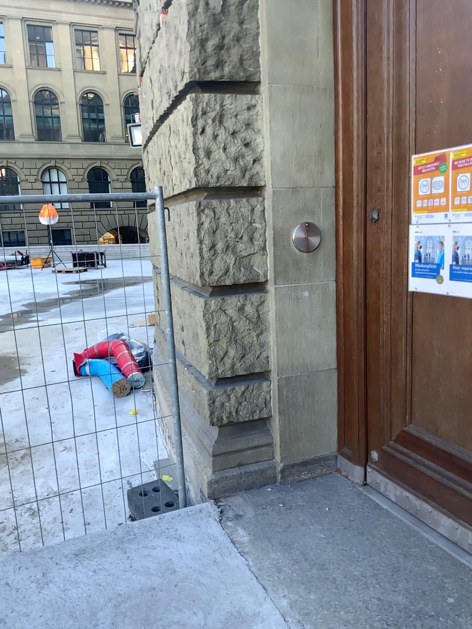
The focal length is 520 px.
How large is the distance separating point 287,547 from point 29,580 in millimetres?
1141

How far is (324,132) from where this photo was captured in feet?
9.07

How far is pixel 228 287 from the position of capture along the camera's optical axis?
9.12ft

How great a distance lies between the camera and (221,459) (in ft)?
9.69

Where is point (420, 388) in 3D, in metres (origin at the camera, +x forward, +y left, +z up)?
(2.46, -0.88, -0.38)

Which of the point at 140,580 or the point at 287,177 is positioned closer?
the point at 140,580

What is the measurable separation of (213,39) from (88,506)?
286cm

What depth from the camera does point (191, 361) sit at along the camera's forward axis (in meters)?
2.87

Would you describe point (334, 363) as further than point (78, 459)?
No

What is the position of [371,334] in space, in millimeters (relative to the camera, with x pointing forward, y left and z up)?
(2711, -710, -139)

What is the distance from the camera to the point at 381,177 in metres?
2.51

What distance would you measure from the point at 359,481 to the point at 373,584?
806mm

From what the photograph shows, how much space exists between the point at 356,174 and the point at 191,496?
2.01 meters

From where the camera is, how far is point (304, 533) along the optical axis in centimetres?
247

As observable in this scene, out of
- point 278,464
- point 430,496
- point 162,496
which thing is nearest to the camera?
point 430,496

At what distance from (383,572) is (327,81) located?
2367mm

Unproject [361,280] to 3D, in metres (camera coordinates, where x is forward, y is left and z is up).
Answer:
(2.72, -0.66, 0.14)

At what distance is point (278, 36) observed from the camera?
8.52ft

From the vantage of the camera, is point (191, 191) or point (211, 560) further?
point (191, 191)

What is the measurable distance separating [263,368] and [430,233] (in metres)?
1.14

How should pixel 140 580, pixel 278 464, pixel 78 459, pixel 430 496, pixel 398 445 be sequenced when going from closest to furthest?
pixel 140 580, pixel 430 496, pixel 398 445, pixel 278 464, pixel 78 459

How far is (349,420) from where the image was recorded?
2.95 meters

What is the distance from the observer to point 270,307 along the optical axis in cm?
280
